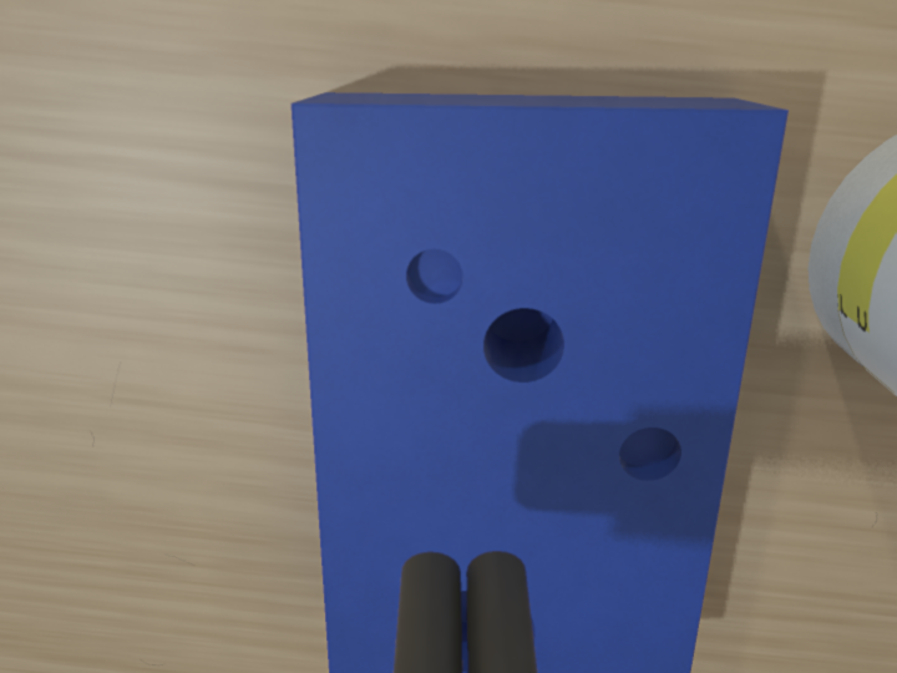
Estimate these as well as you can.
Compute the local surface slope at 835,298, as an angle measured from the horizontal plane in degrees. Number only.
89
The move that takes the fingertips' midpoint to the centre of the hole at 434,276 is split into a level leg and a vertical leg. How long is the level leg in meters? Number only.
0.04
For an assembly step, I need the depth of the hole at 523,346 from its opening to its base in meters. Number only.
0.02
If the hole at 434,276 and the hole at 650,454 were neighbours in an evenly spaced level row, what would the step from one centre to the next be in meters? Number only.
0.06
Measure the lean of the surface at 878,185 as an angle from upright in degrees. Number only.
1
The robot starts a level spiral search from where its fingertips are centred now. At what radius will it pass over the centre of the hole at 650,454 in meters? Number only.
0.04
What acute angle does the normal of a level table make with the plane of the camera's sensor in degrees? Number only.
68
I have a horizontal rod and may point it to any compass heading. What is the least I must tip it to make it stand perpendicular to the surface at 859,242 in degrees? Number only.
0
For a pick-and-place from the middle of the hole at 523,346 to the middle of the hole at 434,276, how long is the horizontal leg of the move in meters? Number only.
0.02
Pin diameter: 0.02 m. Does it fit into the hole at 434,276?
No.
